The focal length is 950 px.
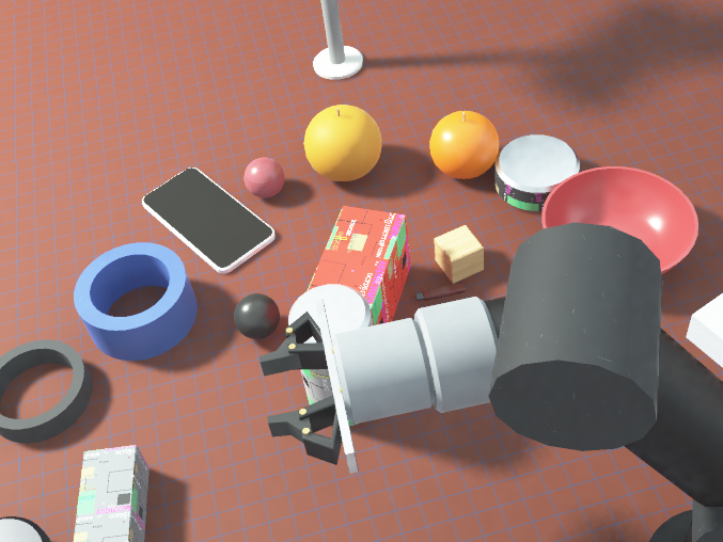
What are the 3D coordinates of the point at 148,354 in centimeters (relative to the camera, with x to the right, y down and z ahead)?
(-19.9, 7.9, 88.8)

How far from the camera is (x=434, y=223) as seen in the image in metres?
0.966

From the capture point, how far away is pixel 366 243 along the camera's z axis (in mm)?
857

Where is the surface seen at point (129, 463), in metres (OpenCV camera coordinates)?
(-0.189, 0.157, 0.774)

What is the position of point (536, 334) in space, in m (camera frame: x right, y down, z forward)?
(0.085, 0.031, 0.462)

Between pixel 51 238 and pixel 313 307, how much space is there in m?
0.390

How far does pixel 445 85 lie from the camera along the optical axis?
3.624ft

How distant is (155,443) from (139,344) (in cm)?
9.7

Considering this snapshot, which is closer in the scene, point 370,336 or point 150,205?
point 370,336

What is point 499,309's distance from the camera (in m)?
0.614

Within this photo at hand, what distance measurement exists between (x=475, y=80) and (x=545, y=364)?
0.709m

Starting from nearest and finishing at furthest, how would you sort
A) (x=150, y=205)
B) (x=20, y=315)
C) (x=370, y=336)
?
(x=370, y=336) < (x=20, y=315) < (x=150, y=205)

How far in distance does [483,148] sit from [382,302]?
0.216 metres

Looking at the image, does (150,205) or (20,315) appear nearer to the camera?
(20,315)

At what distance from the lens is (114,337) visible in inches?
34.05

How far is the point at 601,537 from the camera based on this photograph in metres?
0.737

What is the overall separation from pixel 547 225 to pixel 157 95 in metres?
0.519

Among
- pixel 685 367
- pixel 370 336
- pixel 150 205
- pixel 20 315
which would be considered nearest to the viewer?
pixel 685 367

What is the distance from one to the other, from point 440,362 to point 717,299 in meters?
0.352

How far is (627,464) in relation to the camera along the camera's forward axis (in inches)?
30.48

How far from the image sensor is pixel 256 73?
1.156m

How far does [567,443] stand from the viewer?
1.641 feet
